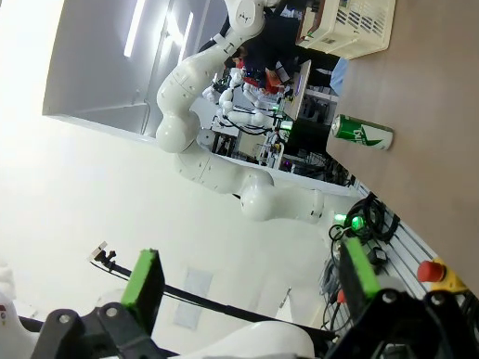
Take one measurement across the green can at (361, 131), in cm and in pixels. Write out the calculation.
Real size ≈ 5.1 cm
Edges: (359, 143), (365, 120)
Size in pixels = √((365 − 359)² + (143 − 120)²) = 24 px
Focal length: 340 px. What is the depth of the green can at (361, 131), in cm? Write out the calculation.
Distance from the camera = focal length × real size ÷ size in pixels = 340 × 5.1 ÷ 24 = 72.2 cm
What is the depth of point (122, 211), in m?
2.021
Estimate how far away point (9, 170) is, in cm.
223.5
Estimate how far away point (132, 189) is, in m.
2.001
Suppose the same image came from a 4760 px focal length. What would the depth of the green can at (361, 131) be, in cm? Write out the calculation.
Distance from the camera = focal length × real size ÷ size in pixels = 4760 × 5.1 ÷ 24 = 1011.5 cm
